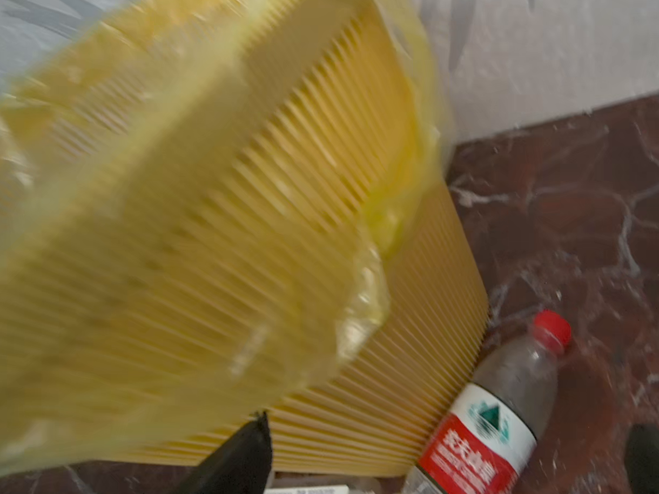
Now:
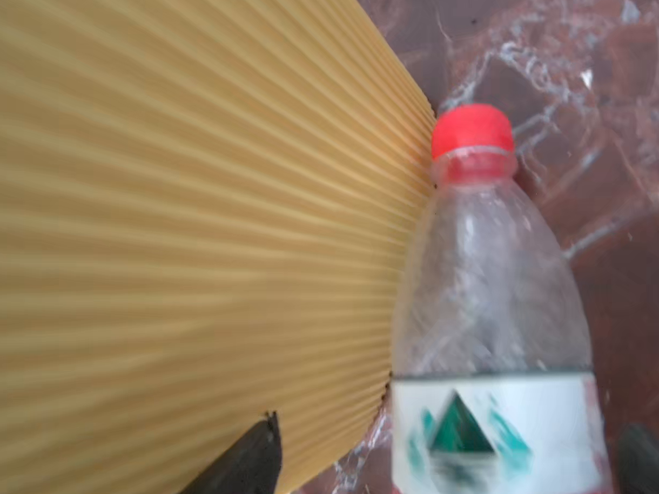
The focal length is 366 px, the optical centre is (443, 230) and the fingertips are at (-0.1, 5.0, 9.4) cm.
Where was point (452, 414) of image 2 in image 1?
[494, 409]
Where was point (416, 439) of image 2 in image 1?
[475, 407]
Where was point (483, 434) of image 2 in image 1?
[499, 422]
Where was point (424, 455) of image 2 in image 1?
[475, 414]
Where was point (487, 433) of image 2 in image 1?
[500, 422]
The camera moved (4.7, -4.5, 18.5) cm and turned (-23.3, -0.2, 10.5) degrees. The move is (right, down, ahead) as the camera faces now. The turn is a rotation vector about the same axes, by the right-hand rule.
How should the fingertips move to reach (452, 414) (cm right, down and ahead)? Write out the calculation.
Match in image 1: (494, 409)
Lens distortion: small, but non-square pixels can throw off triangulation
Depth ≈ 8.9 cm
Right of the camera ≈ 0.2 cm
Down from the camera ≈ 4.2 cm
Offset = (right, down, depth) − fingertips = (0.2, 4.2, 8.9) − (-0.1, 5.0, 9.4) = (0.3, -0.8, -0.5) cm
Between the fingers? yes
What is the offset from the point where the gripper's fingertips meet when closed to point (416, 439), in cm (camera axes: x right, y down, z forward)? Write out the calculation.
Match in image 1: (475, 407)
Lens distortion: small, but non-square pixels can throw off triangulation
Depth ≈ 9.2 cm
Right of the camera ≈ -0.7 cm
Down from the camera ≈ 4.9 cm
Offset = (right, down, depth) − fingertips = (-0.7, 4.9, 9.2) − (-0.1, 5.0, 9.4) = (-0.6, -0.1, -0.2) cm
Between the fingers? yes
